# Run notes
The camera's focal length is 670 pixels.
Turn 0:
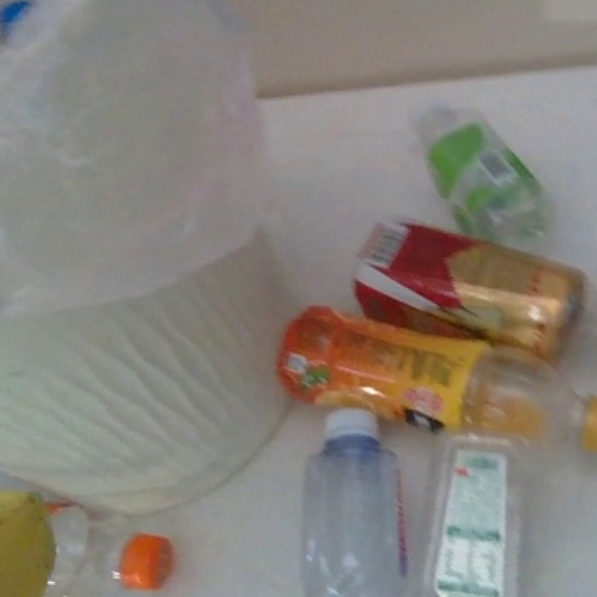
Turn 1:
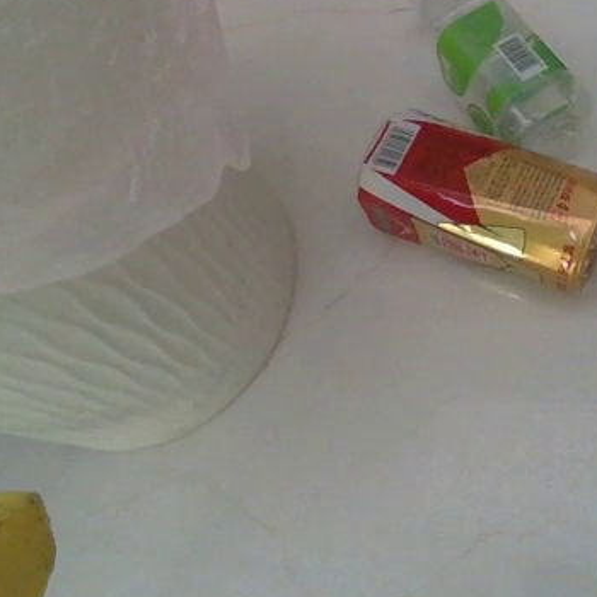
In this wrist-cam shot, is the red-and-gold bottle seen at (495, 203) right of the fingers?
Yes
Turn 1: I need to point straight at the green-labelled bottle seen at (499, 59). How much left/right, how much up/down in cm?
right 7.1, then up 1.5
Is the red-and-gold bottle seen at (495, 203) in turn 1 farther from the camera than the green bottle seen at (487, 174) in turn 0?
No
